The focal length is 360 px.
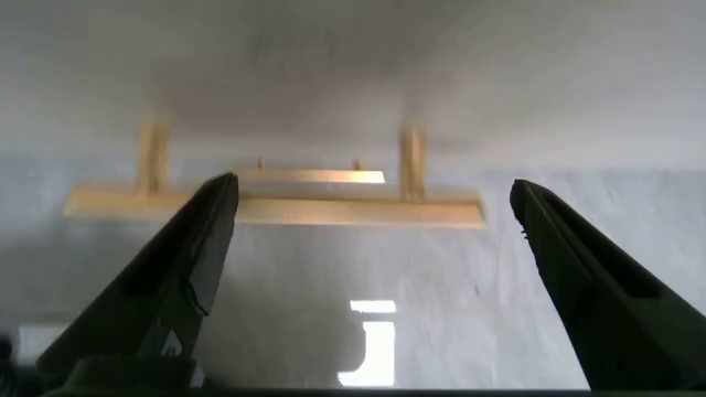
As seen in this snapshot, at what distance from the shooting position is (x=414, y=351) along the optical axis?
55.2cm

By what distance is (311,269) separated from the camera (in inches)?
21.40

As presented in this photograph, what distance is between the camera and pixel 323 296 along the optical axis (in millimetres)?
545

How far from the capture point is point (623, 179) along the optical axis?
0.56 meters

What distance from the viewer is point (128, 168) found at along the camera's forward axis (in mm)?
520

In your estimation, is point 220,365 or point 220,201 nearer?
point 220,201

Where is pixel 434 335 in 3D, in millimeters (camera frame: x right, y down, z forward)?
(127, 213, 555)

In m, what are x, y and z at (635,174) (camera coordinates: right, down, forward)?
(0.445, -0.037, 0.559)

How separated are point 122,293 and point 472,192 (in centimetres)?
52.7

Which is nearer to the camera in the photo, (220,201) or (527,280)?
(220,201)

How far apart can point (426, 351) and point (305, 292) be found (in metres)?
0.21

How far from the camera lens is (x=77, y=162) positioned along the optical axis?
0.52 metres

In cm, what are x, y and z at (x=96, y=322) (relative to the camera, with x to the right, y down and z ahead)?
(-4.9, 2.4, 6.8)

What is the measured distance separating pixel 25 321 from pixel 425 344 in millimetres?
593

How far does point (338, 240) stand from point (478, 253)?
0.21 m

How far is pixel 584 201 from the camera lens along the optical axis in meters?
0.56

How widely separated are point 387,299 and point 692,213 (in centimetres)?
50.0

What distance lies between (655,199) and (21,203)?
95.7 centimetres

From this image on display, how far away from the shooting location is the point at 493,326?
56.4 centimetres

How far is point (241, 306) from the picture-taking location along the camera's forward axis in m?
0.54
